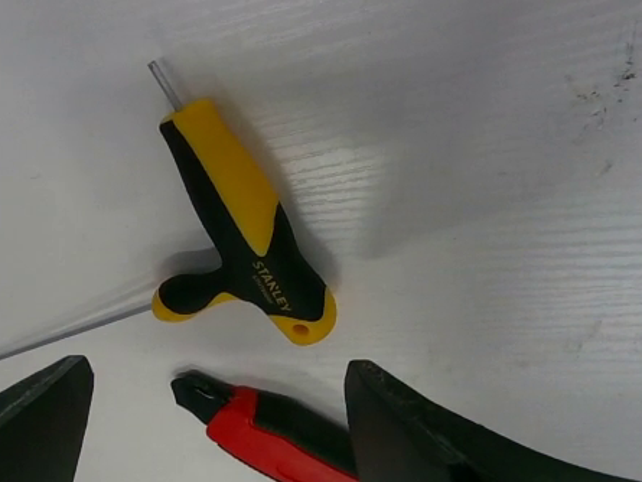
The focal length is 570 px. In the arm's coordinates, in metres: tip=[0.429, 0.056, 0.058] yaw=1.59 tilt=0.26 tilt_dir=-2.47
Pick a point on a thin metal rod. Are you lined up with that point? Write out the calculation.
Thin metal rod: pixel (159, 74)
Where the gripper would land: (234, 307)
Offset right in the picture ≈ -0.020 m
Offset up in the picture ≈ 0.065 m
Picture right, in the arm's axes = (cos(yaw), sin(yaw)) = (cos(1.59), sin(1.59)) = (-0.019, 1.000)
Picture up, in the arm's axes = (-sin(yaw), cos(yaw)) = (-1.000, -0.019)
Move = offset right · picture right + offset up · picture up = -0.020 · (-0.019, 1.000) + 0.065 · (-1.000, -0.019) = (-0.065, -0.021) m
Goal = tip + move = (0.429, 0.056) + (-0.065, -0.021) = (0.364, 0.035) m
Length of the move = √((-0.065)² + (-0.021)²) = 0.068 m
Lined up (within 0.02 m)? 0.068 ≥ 0.02, so no
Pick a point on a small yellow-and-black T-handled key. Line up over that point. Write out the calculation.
Small yellow-and-black T-handled key: pixel (264, 272)
Where the gripper would land: (234, 307)
Offset right in the picture ≈ 0.009 m
Offset up in the picture ≈ 0.018 m
Picture right, in the arm's axes = (cos(yaw), sin(yaw)) = (cos(1.59), sin(1.59)) = (-0.019, 1.000)
Picture up, in the arm's axes = (-sin(yaw), cos(yaw)) = (-1.000, -0.019)
Move = offset right · picture right + offset up · picture up = 0.009 · (-0.019, 1.000) + 0.018 · (-1.000, -0.019) = (-0.018, 0.009) m
Goal = tip + move = (0.429, 0.056) + (-0.018, 0.009) = (0.411, 0.065) m
Length of the move = √((-0.018)² + 0.009²) = 0.02012 m
Already lined up (within 0.02 m)? 0.02012 ≥ 0.02, so no
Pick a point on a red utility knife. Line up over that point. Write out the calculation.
Red utility knife: pixel (264, 427)
Where the gripper would land: (234, 307)
Offset right in the picture ≈ 0.011 m
Offset up in the picture ≈ -0.055 m
Picture right, in the arm's axes = (cos(yaw), sin(yaw)) = (cos(1.59), sin(1.59)) = (-0.019, 1.000)
Picture up, in the arm's axes = (-sin(yaw), cos(yaw)) = (-1.000, -0.019)
Move = offset right · picture right + offset up · picture up = 0.011 · (-0.019, 1.000) + (-0.055) · (-1.000, -0.019) = (0.055, 0.012) m
Goal = tip + move = (0.429, 0.056) + (0.055, 0.012) = (0.484, 0.068) m
Length of the move = √(0.055² + 0.012²) = 0.056 m
Already lined up (within 0.02 m)? 0.056 ≥ 0.02, so no
